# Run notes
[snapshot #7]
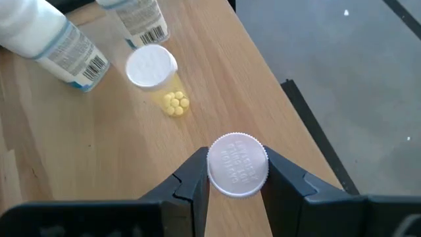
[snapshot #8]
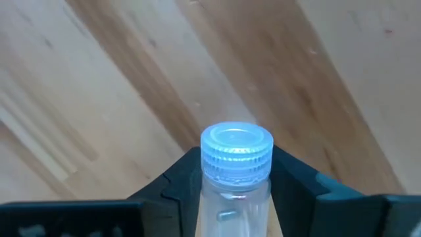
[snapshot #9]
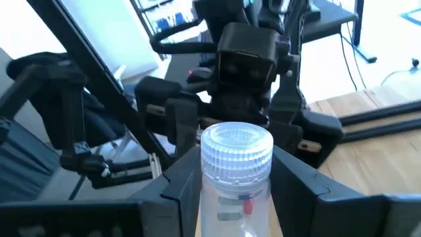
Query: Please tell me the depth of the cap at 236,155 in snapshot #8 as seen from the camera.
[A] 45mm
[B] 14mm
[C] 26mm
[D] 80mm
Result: D
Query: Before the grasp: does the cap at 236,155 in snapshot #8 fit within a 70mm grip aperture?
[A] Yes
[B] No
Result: A
